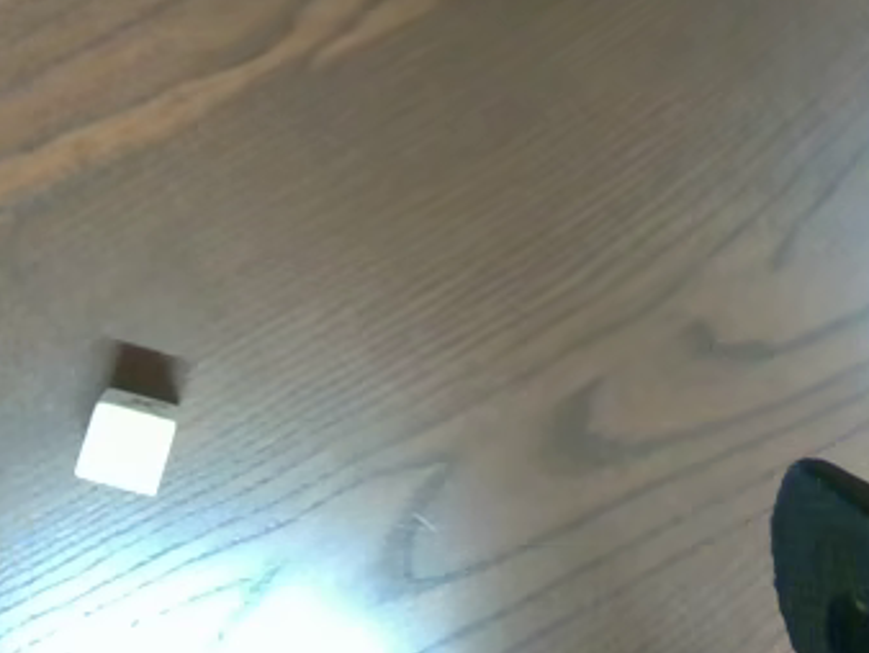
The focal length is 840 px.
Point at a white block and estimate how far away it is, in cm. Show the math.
Pixel: (119, 458)
Edge pixels: (115, 483), (141, 397)
Apparent span = √((141 − 115)² + (483 − 397)²) = 90 px
Actual span ≈ 3.3 cm
Depth = focal length × actual span / apparent span = 840 × 3.3 / 90 = 30.8 cm
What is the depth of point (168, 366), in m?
0.346
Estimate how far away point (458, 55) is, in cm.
36.6
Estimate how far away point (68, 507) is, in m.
0.340
